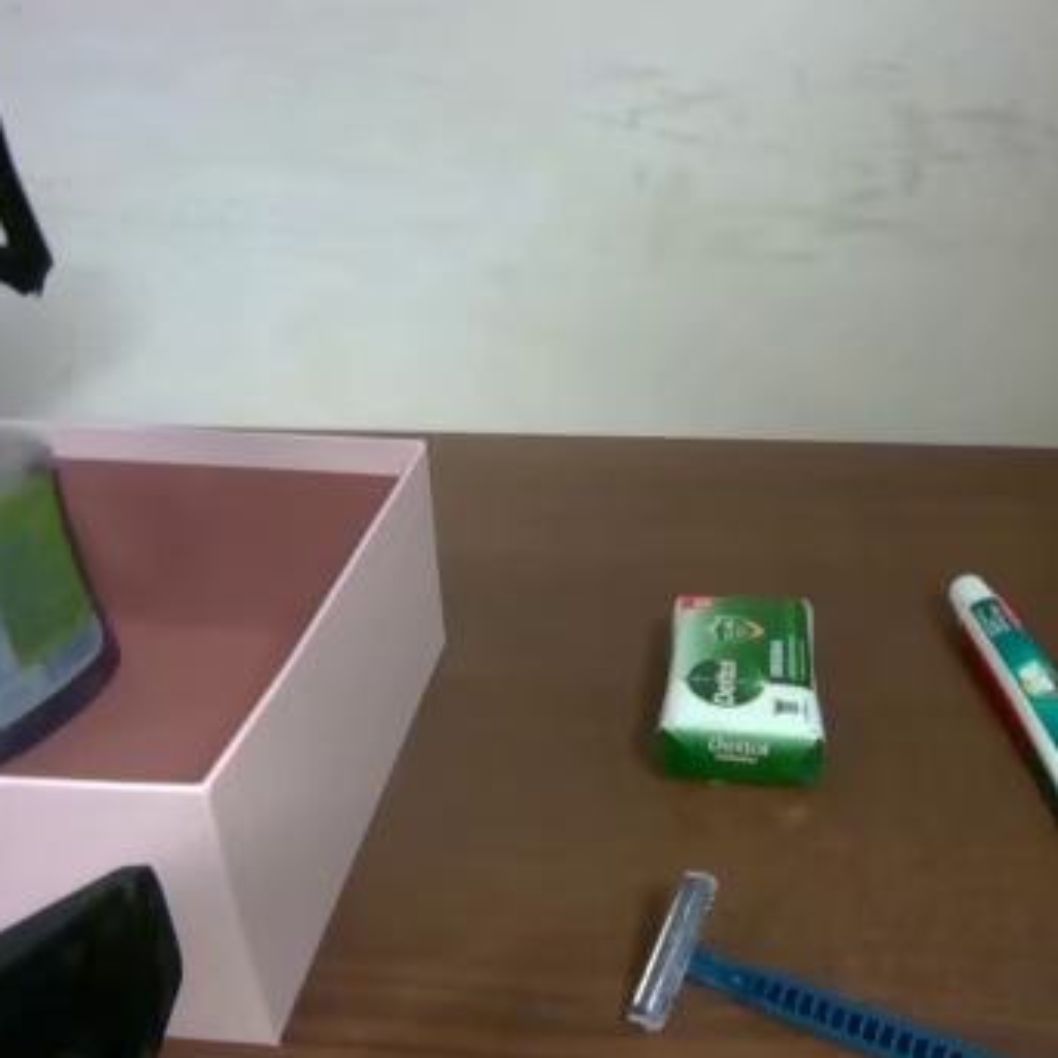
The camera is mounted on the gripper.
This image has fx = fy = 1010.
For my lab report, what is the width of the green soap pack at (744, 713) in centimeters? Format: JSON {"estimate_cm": 5.3}
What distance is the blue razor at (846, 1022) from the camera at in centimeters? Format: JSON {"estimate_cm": 26.8}
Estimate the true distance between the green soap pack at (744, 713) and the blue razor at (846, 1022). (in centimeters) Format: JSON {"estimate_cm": 10.9}
